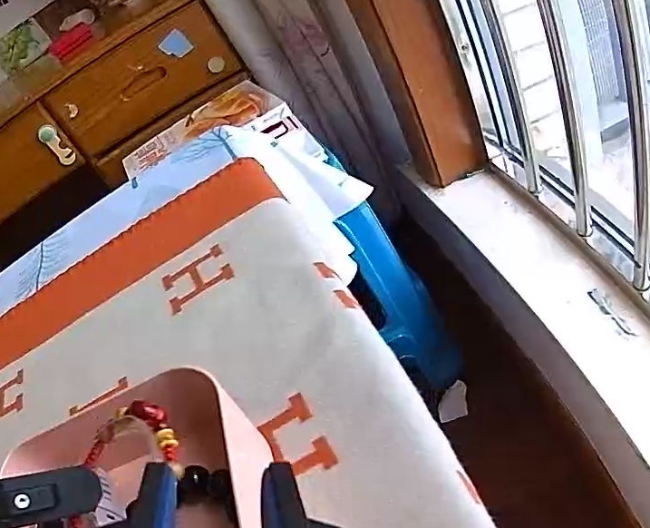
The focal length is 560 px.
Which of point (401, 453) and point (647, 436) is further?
point (647, 436)

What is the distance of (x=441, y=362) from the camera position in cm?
94.1

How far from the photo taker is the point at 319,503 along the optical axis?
0.21m

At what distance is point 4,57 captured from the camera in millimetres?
1231

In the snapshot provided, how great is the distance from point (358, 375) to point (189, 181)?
274 millimetres

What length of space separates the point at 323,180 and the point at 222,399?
42.3 centimetres

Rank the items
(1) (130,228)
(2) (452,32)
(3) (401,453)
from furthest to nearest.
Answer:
(2) (452,32)
(1) (130,228)
(3) (401,453)

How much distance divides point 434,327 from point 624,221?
380mm

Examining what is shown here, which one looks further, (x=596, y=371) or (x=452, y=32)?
(x=452, y=32)

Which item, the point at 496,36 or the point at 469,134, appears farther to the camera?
the point at 469,134

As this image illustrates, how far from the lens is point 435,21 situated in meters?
0.73

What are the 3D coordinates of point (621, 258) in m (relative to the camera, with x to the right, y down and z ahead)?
(0.381, -0.018, 0.637)

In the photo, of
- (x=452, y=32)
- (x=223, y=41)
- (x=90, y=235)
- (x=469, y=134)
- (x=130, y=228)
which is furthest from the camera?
(x=223, y=41)

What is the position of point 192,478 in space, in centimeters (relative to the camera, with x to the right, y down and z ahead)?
(-5.6, 9.3, 22.3)

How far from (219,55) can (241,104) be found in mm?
198

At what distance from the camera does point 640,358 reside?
56.0 cm

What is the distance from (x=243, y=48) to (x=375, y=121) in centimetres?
27.5

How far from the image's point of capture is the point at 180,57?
2.993ft

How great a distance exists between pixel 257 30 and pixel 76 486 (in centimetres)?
88.9

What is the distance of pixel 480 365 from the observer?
0.91 metres

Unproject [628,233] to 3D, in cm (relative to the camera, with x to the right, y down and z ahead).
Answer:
(39.9, -5.0, 64.7)

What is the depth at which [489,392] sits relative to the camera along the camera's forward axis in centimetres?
86.7

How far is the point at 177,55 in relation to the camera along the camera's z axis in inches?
35.78
